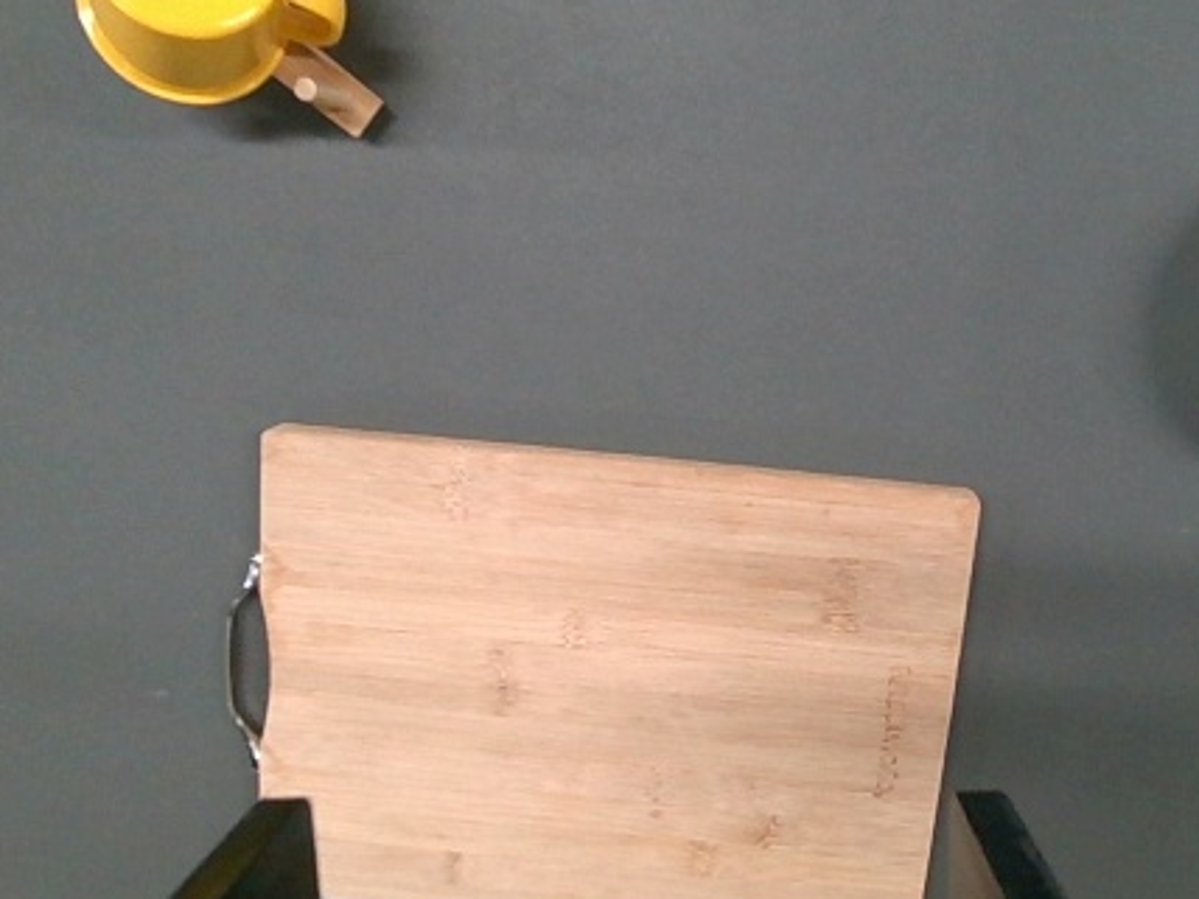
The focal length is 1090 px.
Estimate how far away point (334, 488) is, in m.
0.501
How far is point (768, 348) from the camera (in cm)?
49.5
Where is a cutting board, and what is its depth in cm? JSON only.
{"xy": [589, 693], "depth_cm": 51.6}
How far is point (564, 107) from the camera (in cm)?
47.8
